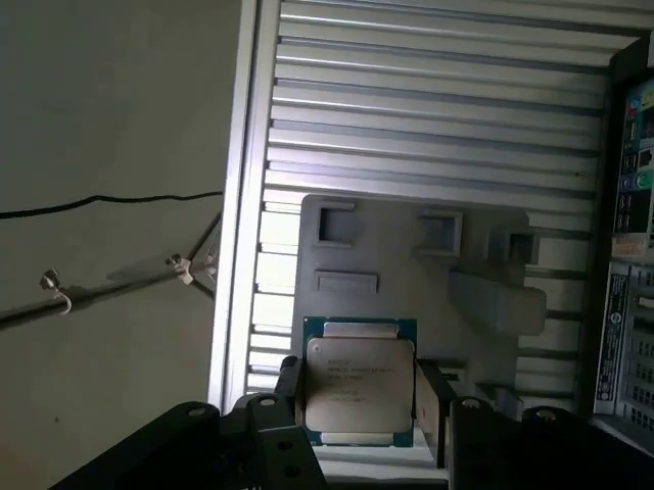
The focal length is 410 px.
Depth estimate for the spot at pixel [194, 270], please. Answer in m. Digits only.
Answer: 1.175
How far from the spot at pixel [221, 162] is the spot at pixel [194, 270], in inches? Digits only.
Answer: 12.8
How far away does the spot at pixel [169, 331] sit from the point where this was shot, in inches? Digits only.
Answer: 47.5
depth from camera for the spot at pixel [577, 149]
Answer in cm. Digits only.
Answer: 38.5
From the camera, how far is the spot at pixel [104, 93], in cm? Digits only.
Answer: 118.4
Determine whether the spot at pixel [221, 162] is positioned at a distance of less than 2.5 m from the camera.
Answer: yes
